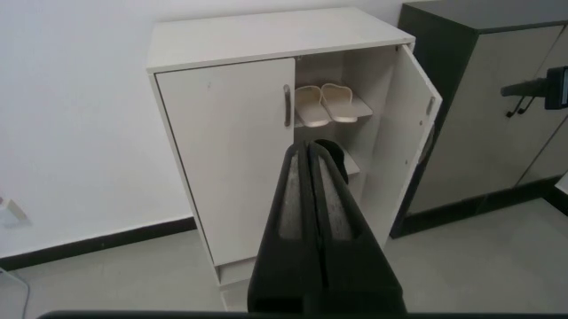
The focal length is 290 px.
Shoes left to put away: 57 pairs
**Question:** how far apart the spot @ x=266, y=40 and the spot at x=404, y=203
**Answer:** approximately 79.8cm

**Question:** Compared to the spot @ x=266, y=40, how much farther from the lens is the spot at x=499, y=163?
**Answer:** approximately 49.3cm

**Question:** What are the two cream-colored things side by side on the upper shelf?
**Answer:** They are a pair of slippers.

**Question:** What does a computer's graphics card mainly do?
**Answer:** It produces the images that are shown on the screen.

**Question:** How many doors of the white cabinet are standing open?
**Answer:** One door of the white cabinet is open.

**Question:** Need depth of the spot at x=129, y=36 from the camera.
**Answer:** approximately 77.9cm

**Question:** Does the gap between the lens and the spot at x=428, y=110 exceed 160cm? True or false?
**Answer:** false

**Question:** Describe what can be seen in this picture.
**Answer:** A dark gripper points toward a white cabinet with some footwear on its shelves, next to a gray cabinet in a room with white walls and a pale floor.

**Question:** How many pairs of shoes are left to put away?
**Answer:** 57 pairs

